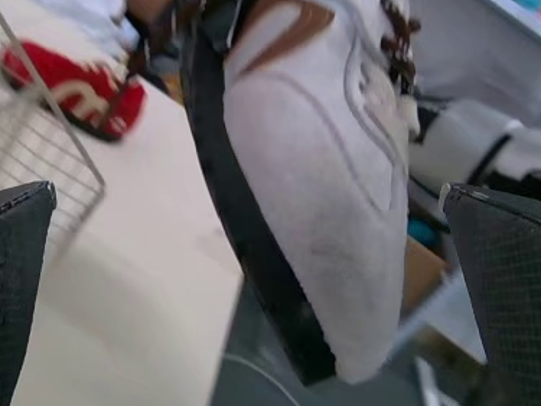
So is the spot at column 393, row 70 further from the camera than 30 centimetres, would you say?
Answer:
No
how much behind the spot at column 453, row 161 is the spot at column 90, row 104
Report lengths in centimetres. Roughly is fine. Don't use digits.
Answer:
Eighteen centimetres
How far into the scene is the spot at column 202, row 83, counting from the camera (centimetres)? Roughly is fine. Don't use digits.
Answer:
Nineteen centimetres
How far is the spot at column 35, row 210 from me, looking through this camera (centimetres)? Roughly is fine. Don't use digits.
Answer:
Nine centimetres
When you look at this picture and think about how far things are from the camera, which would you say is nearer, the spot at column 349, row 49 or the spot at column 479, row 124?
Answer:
The spot at column 349, row 49
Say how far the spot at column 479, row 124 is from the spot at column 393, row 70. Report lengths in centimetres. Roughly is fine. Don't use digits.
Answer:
Twenty-three centimetres
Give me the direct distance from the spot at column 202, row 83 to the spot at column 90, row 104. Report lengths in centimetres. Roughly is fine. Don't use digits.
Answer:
Forty-two centimetres
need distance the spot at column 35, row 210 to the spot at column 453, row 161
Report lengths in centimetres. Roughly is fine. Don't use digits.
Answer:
Thirty-five centimetres
